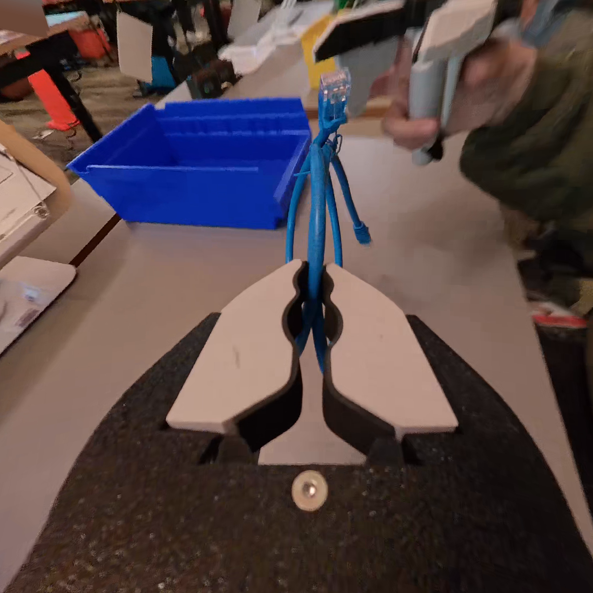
Between the spot at (413, 35) and the table near (144, 318), the one more in the foreground is the spot at (413, 35).
From where the picture was taken, the spot at (552, 131) is about 22.3cm away.
Looking at the spot at (386, 125) and the spot at (329, 87), the one further back is the spot at (386, 125).
